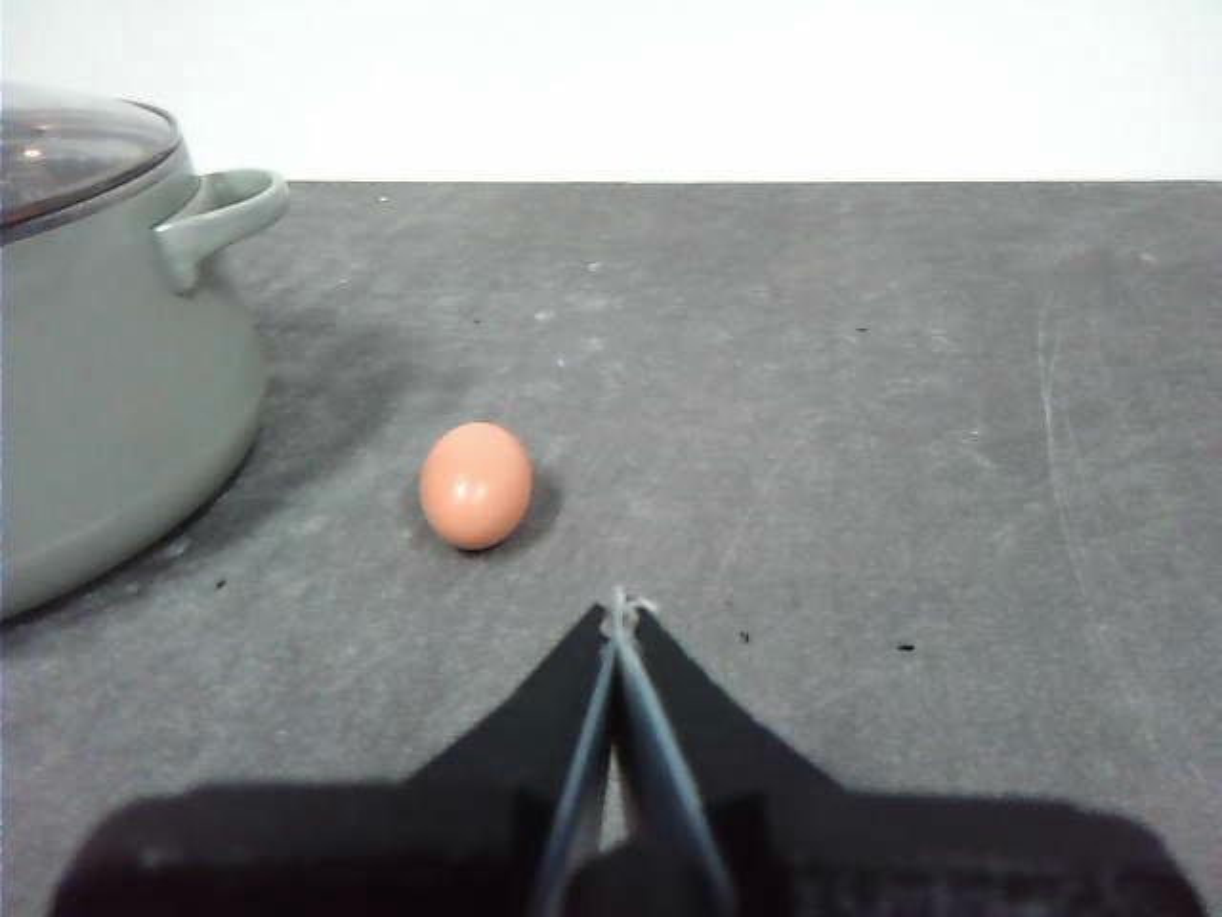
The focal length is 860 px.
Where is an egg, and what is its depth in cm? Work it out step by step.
Location: (476, 484)
Opposite edges: (419, 487), (533, 487)
Span in the image = 533 - 419 = 114 px
Actual span ~ 4.3 cm
Depth = focal length * actual span / span in the image = 860 * 4.3 / 114 = 32.4 cm
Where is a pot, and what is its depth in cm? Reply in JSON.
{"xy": [104, 362], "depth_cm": 28.7}
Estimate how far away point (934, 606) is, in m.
0.298
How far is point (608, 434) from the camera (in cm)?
40.1
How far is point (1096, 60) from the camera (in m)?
0.627
